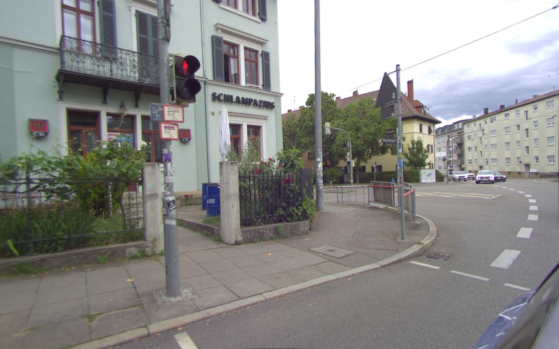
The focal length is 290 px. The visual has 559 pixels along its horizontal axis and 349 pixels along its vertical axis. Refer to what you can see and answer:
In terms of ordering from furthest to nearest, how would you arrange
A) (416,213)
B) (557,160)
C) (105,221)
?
(557,160) > (416,213) > (105,221)

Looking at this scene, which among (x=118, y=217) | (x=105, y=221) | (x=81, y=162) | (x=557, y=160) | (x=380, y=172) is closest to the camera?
(x=81, y=162)

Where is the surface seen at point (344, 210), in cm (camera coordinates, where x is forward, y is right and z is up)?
(1166, 277, -153)

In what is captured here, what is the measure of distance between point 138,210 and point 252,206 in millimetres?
4122

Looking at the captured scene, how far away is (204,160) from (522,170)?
63.5 metres

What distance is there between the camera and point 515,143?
54546 mm

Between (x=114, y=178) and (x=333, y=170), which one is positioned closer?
(x=114, y=178)

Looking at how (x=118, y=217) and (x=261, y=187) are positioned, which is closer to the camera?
(x=118, y=217)

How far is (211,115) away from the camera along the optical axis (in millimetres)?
12195

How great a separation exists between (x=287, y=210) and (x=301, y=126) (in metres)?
38.0

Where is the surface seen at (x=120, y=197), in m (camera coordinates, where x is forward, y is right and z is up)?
(5.37, -2.89, -0.48)

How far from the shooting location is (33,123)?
8108mm

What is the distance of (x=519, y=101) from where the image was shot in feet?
203

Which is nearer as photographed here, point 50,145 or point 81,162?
point 81,162

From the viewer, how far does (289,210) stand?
7.04 meters

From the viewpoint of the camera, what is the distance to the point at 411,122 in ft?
137

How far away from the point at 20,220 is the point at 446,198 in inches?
710

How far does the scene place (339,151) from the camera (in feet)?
123

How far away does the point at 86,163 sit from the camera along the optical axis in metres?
4.92

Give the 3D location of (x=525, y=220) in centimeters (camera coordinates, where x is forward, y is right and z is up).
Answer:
(856, 738, -142)

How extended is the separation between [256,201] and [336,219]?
362cm

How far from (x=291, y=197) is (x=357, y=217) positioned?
3.65 metres

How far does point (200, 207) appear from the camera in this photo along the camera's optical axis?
10360 millimetres
